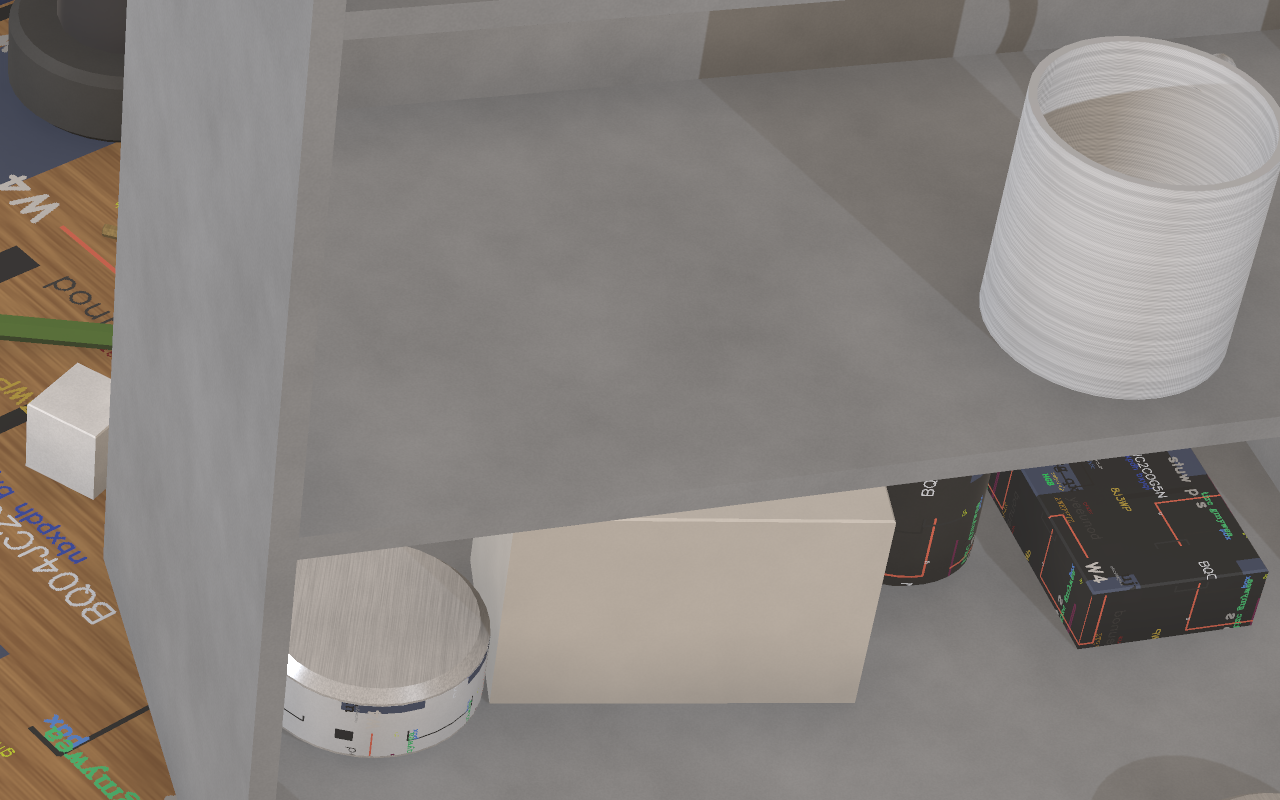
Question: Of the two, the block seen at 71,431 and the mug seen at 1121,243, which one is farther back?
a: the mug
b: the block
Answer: b

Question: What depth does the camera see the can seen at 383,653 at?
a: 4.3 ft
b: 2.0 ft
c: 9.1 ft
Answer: a

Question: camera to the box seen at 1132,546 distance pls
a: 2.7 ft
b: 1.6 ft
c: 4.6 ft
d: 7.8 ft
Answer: c

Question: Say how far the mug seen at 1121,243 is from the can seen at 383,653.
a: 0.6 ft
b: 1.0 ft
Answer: b

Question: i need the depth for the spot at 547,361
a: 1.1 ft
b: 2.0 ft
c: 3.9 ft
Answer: c

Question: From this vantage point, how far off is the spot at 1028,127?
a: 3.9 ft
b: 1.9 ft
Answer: a

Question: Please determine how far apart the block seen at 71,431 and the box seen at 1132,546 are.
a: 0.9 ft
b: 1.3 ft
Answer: b

